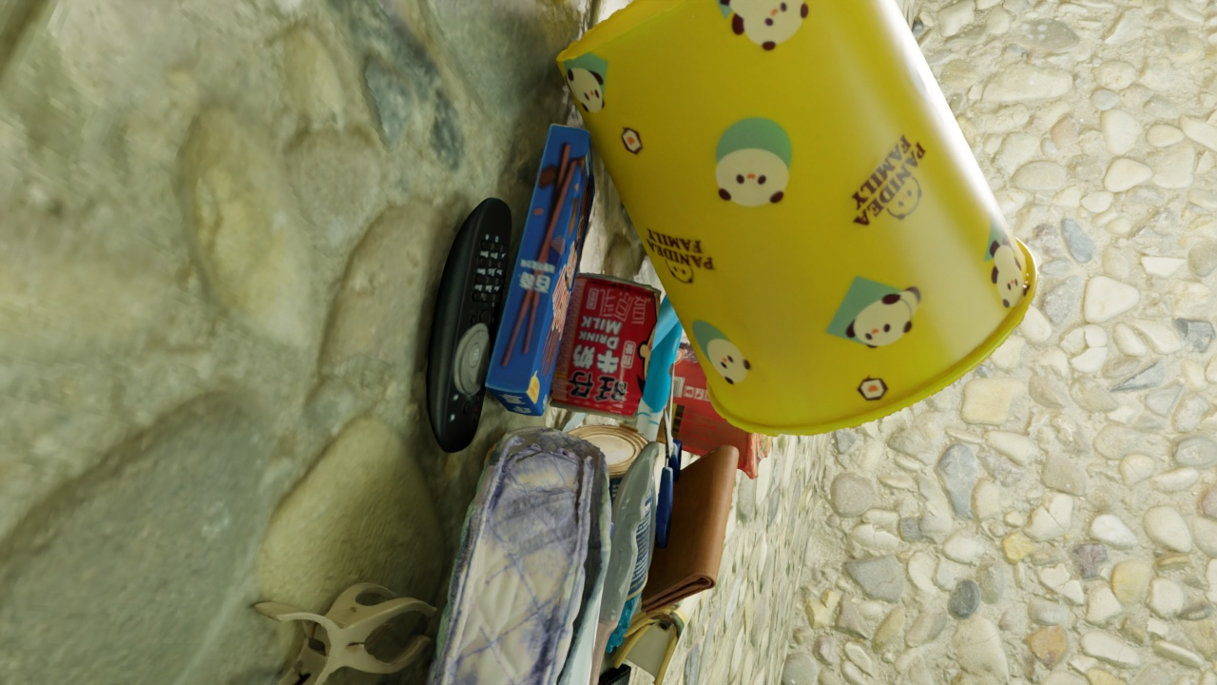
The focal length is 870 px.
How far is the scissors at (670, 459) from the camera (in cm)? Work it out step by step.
Edge pixels: (672, 390), (664, 547)
Real span across the view ≈ 13.0 cm
Span in the image = √((672 - 664)² + (547 - 390)²) = 157 px
Distance from the camera = focal length · real span / span in the image = 870 · 13.0 / 157 = 72.0 cm
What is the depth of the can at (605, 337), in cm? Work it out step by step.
Edge pixels: (618, 278), (592, 413)
Real span across the view ≈ 9.6 cm
Span in the image = √((618 - 592)² + (413 - 278)²) = 137 px
Distance from the camera = focal length · real span / span in the image = 870 · 9.6 / 137 = 61.0 cm
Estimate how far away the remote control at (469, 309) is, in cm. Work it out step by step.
Edge pixels: (488, 198), (442, 449)
Real span across the view ≈ 13.5 cm
Span in the image = √((488 - 442)² + (449 - 198)²) = 255 px
Distance from the camera = focal length · real span / span in the image = 870 · 13.5 / 255 = 46.1 cm
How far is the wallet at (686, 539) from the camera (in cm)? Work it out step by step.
Edge pixels: (715, 449), (677, 602)
Real span across the view ≈ 13.9 cm
Span in the image = √((715 - 677)² + (602 - 449)²) = 158 px
Distance from the camera = focal length · real span / span in the image = 870 · 13.9 / 158 = 76.5 cm
